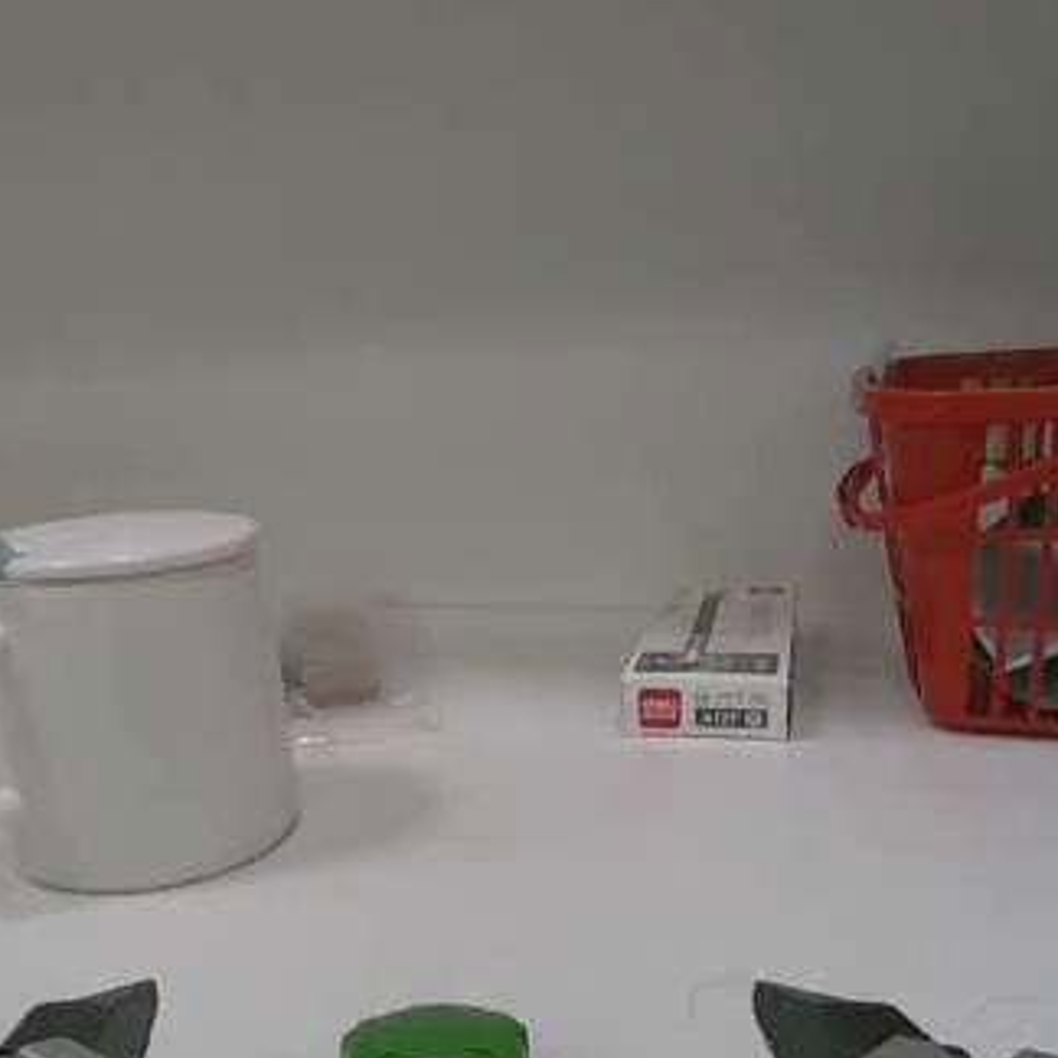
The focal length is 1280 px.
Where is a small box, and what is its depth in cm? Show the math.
Location: (713, 664)
Endpoints: (632, 658), (792, 663)
Size in the image = sqrt((792 - 632)**2 + (663 - 658)**2) = 160 px
Real size ~ 5.7 cm
Distance = focal length * real size / size in the image = 1280 * 5.7 / 160 = 45.6 cm
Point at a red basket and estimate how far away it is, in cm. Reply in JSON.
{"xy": [1040, 478], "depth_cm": 37.7}
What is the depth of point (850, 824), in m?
0.377
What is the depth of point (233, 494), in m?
0.700
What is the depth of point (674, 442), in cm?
60.1
